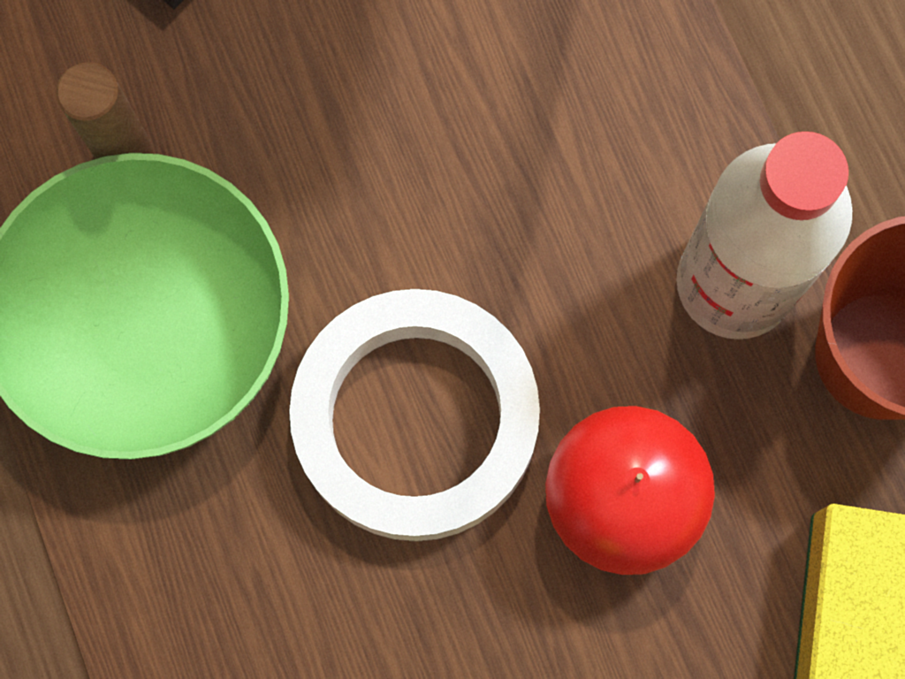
the bowl at (137, 306) camera range (m) = 0.736
point (493, 495) distance from viewpoint (m) = 0.696
the bottle at (765, 235)/point (741, 136) farther from lens = point (741, 136)
the cylinder at (101, 111) distance from lens (m) = 0.676
estimated depth of point (411, 221) (m) = 0.748
point (399, 142) observed depth (m) = 0.757
depth reading for point (814, 153) (m) = 0.588
point (322, 119) z-depth (m) = 0.760
